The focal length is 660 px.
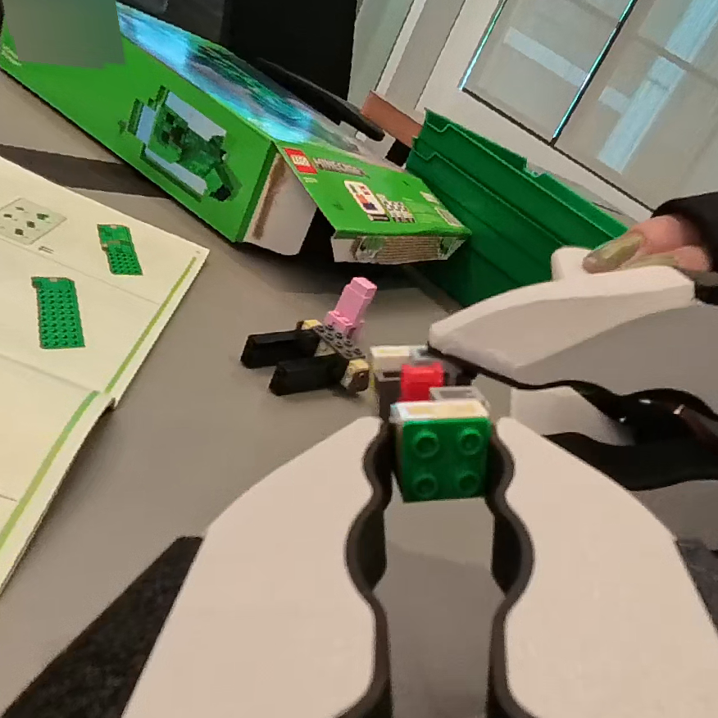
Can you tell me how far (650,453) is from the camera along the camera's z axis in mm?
163

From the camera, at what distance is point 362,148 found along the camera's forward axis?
64.4cm

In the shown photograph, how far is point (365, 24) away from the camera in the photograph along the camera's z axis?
4395mm

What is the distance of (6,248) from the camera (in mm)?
356

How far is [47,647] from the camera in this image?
0.591 ft
